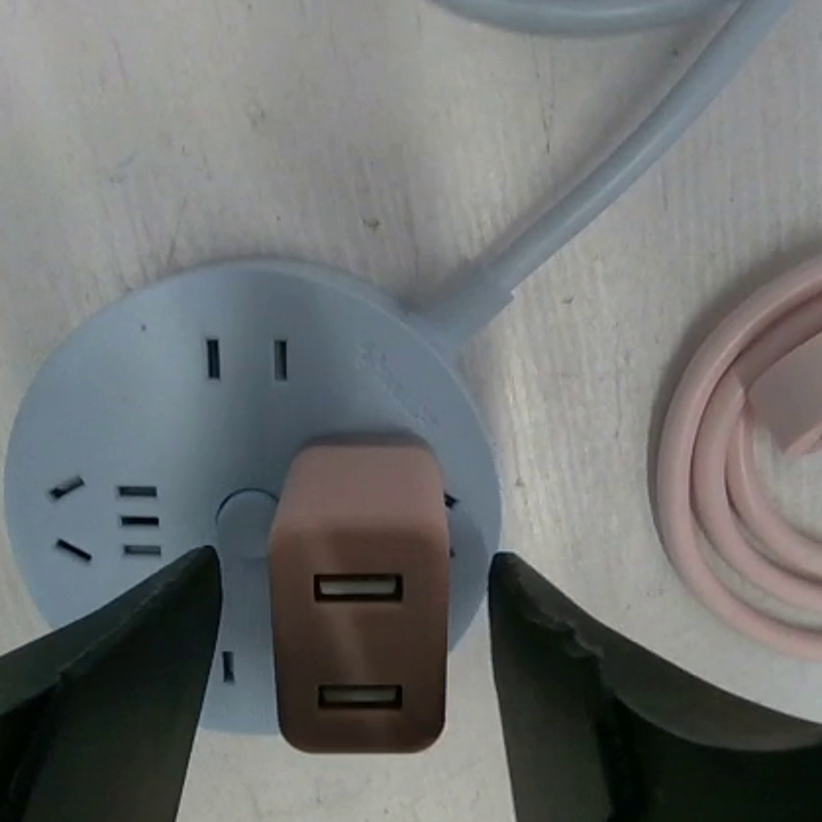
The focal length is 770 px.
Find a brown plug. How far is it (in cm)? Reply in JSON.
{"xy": [359, 530], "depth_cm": 10.5}
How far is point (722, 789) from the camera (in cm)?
4.7
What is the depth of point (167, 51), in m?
0.15
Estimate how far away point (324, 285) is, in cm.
14.0
